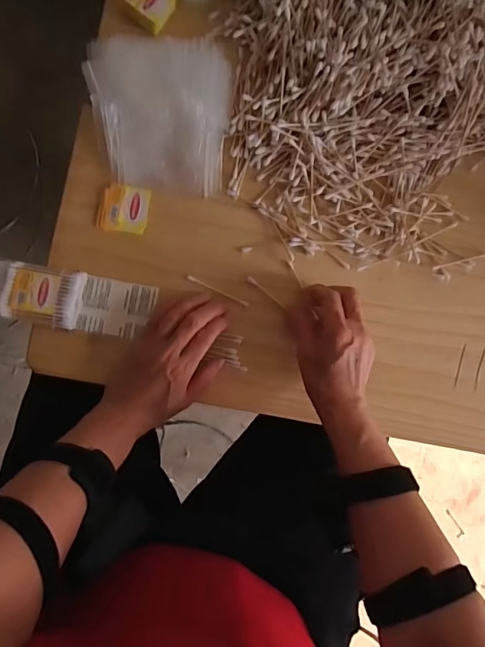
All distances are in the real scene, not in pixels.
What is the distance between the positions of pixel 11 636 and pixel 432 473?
3.067ft

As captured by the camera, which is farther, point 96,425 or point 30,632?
point 96,425

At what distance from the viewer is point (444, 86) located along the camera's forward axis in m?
0.432

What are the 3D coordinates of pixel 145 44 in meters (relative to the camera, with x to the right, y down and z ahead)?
(-0.095, -0.275, 0.416)

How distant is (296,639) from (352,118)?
19.76 inches

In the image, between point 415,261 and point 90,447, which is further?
point 415,261

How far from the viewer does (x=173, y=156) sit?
44.1cm

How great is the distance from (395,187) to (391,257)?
0.076 meters

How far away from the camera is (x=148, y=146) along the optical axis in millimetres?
434

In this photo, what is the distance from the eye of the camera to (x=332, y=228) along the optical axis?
470 mm

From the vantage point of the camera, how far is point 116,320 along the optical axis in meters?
0.447

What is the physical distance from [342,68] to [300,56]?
4.5 centimetres

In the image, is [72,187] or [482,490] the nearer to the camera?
[72,187]

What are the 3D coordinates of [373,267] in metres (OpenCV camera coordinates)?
(0.143, -0.062, 0.477)

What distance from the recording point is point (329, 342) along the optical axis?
405 millimetres

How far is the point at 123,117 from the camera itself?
1.376 ft

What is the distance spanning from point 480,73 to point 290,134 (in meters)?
0.195

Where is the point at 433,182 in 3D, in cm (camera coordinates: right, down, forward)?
(21.1, -15.7, 48.5)

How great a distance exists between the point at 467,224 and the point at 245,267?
25.5cm

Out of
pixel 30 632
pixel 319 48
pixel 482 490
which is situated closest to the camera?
pixel 30 632

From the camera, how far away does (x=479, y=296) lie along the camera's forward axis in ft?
1.620

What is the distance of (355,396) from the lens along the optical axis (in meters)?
0.399

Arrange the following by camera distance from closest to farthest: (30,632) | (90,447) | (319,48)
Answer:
(30,632), (90,447), (319,48)
